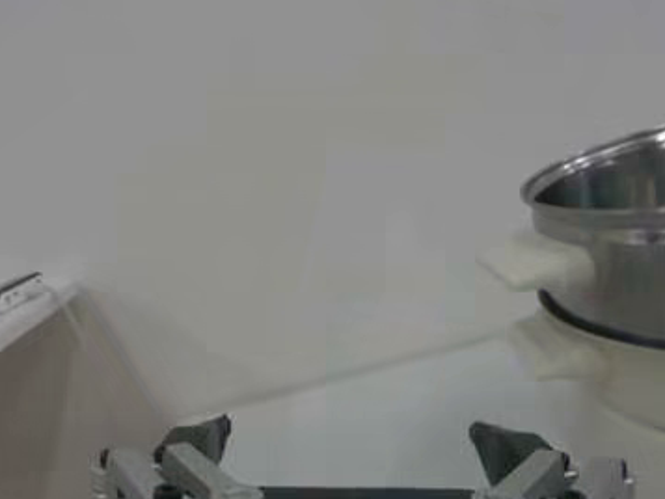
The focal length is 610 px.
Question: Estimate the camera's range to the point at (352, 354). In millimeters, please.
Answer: I'd estimate 732 millimeters.

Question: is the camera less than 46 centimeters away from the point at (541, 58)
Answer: No.

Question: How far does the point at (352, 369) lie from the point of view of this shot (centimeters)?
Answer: The point at (352, 369) sits about 73.4 centimeters away.

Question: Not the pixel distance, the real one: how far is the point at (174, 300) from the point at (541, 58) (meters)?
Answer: They're about 0.490 meters apart.

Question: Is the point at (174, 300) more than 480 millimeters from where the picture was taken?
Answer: Yes.

